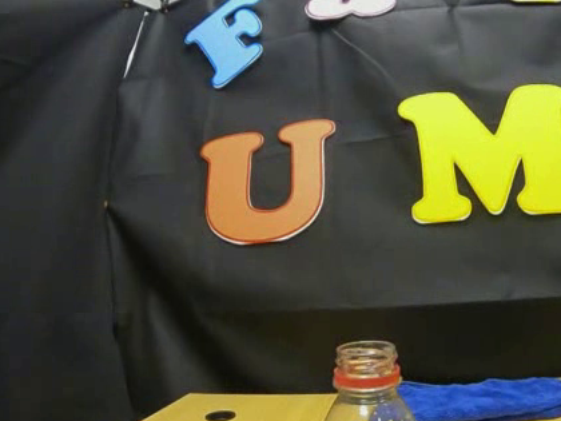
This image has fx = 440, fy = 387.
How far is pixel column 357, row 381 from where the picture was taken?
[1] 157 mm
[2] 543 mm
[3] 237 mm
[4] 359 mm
1
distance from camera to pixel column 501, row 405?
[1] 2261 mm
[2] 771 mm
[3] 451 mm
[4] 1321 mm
3
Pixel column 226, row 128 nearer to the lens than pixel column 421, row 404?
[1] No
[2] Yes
1
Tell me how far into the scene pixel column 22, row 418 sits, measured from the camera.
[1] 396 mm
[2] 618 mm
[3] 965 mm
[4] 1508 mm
2
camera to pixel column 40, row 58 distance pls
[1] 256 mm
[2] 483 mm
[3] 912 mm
3
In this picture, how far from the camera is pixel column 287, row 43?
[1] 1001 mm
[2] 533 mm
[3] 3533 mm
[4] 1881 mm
1
